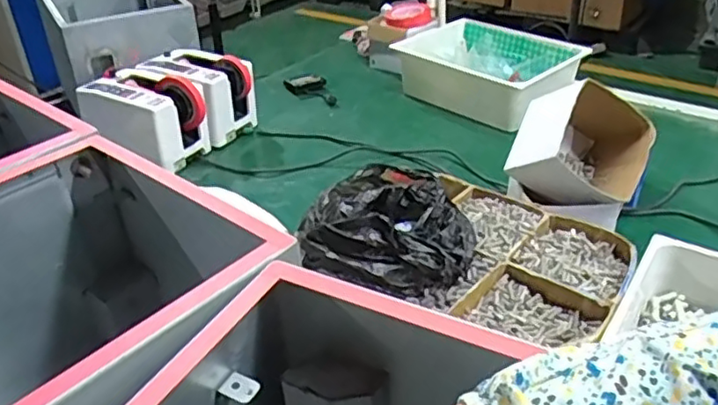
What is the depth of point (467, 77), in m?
1.404
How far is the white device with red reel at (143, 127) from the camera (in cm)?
122.7
